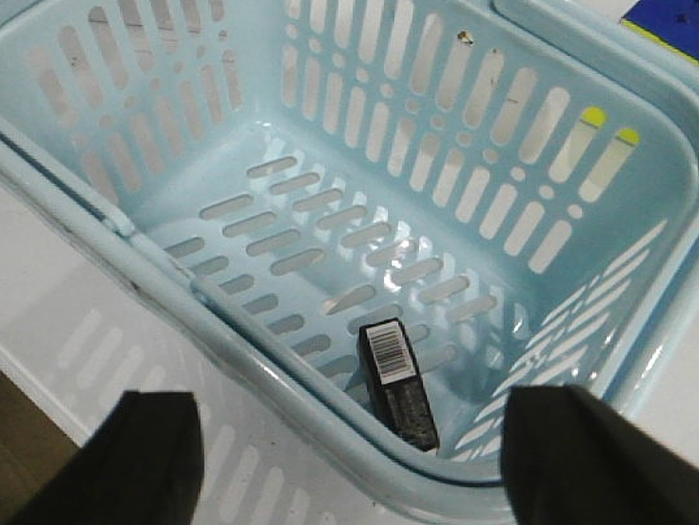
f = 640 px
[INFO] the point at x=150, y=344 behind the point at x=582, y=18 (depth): 10.5 cm.
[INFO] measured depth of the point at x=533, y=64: 31.7 cm.
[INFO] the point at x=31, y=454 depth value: 107.9 cm.
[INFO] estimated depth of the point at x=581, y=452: 9.4 cm.
